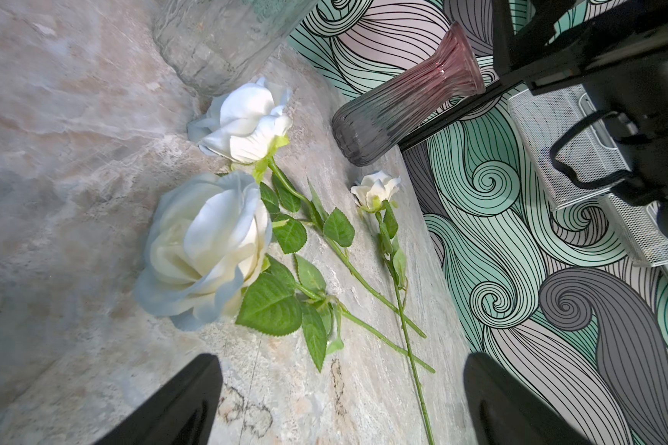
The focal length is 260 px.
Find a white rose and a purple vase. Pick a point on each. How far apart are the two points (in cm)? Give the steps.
White rose: at (212, 226), depth ~ 13.0 cm
Purple vase: at (378, 117), depth ~ 40.3 cm
Offset across the image ~ 19.5 cm
Depth offset = 40.3 - 13.0 = 27.3 cm
Total distance = sqrt(offset across the image**2 + depth offset**2) = sqrt(19.5**2 + 27.3**2) = 33.5 cm
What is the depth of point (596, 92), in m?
0.18
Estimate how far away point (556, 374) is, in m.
0.60
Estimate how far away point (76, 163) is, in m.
0.14
